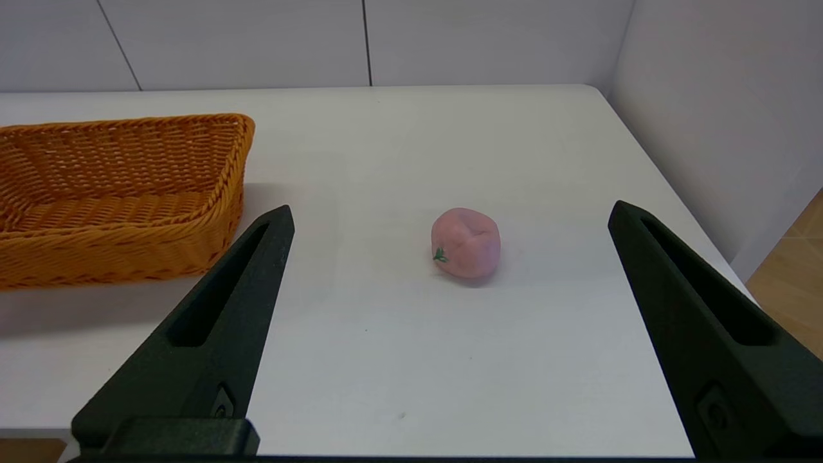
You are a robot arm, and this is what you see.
the peach at (466, 242) aperture needed	6.0 cm
distance from camera to the basket at (123, 193)	47.6 cm
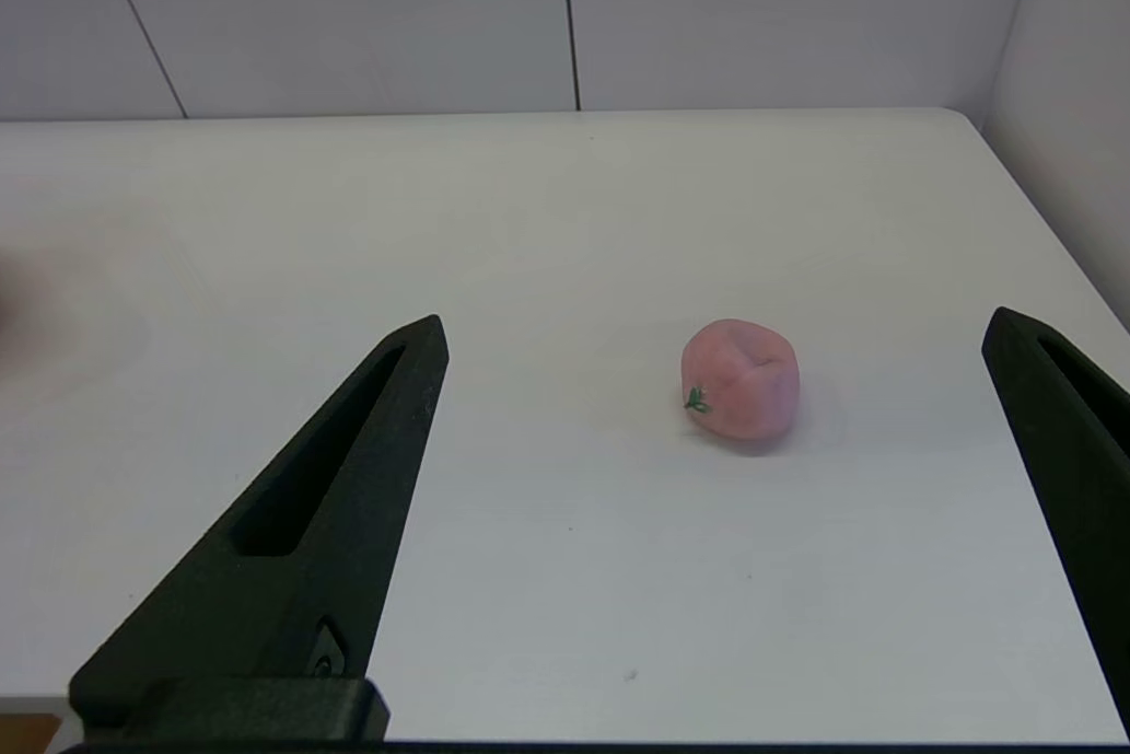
distance from camera to the peach at (740, 379)	35.2 cm
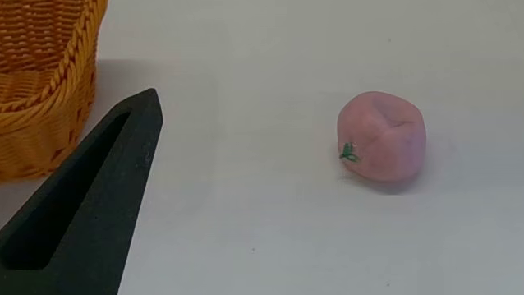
distance from camera to the peach at (381, 137)	35.3 cm
